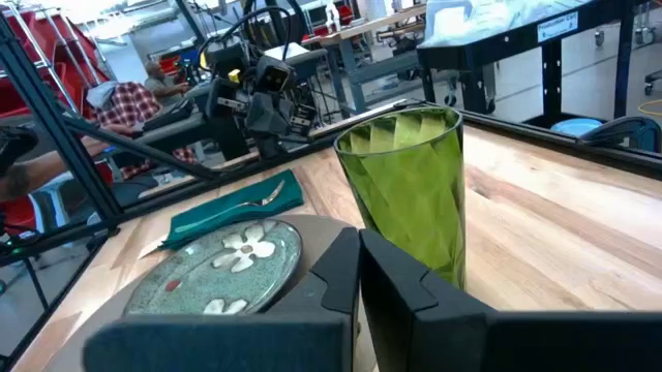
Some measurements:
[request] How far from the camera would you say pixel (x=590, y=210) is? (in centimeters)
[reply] About 34.0 cm.
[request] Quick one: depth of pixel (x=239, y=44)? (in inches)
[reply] About 21.1 in.
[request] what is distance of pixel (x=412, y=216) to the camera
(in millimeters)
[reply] About 214 mm.
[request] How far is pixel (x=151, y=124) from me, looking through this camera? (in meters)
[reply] About 1.169 m.
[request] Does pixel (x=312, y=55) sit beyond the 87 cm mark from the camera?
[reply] Yes.
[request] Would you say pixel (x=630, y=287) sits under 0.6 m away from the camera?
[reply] Yes.
